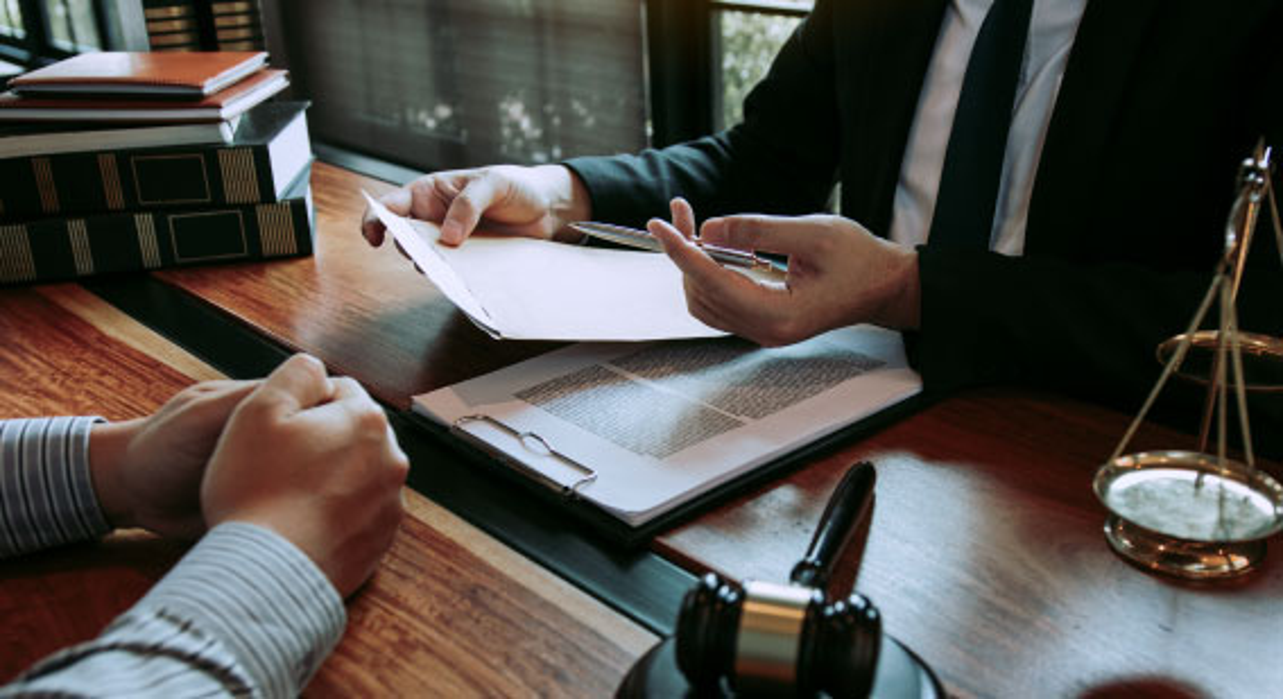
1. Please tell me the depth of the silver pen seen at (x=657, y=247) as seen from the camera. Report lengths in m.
1.230 m
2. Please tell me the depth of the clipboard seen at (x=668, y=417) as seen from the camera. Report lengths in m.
1.032 m
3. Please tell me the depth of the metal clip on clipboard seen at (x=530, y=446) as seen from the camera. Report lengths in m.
1.004 m
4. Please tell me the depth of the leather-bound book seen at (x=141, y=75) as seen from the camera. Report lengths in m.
1.386 m
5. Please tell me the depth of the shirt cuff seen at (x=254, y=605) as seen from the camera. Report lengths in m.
0.834 m
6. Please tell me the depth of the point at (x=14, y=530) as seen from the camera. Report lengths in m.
0.928 m
